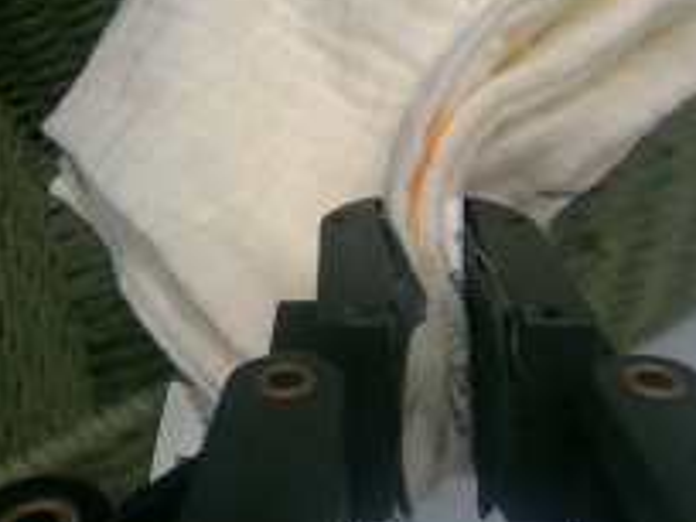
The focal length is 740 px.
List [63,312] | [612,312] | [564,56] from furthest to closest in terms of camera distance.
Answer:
[63,312] → [612,312] → [564,56]

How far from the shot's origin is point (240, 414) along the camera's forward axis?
0.067m

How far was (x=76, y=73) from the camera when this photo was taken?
0.377m

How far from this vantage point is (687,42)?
0.130 metres

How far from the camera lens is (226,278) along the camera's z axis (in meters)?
0.130

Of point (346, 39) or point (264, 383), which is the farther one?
point (346, 39)

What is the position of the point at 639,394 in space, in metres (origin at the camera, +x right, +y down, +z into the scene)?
(0.026, 0.012, 0.067)

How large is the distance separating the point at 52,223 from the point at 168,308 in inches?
9.93

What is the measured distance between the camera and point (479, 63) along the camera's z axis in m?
0.112

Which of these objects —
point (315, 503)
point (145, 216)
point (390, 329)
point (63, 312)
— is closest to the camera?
point (315, 503)

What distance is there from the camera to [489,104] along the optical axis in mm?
108

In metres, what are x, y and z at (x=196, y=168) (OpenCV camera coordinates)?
(-0.031, -0.019, 0.150)

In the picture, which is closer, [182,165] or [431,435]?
[431,435]

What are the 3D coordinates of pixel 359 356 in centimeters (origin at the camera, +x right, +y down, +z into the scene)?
(0.1, 1.0, 7.8)

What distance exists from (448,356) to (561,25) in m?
0.061

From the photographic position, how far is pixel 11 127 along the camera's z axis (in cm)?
36.4

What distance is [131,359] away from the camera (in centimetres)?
31.1

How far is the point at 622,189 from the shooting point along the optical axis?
7.54 inches

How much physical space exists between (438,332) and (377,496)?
22 mm

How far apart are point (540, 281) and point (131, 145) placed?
10.9 centimetres

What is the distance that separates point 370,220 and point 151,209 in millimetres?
61
